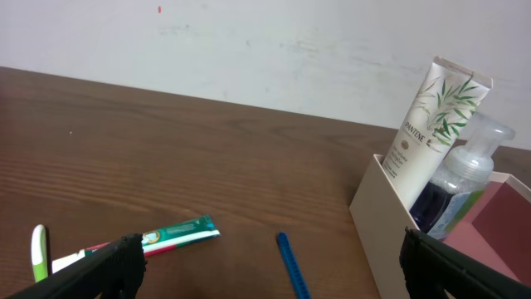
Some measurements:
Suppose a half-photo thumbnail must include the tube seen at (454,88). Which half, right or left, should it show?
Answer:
right
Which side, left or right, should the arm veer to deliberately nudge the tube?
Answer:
right
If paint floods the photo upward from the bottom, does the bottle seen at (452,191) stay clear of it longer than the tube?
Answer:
no
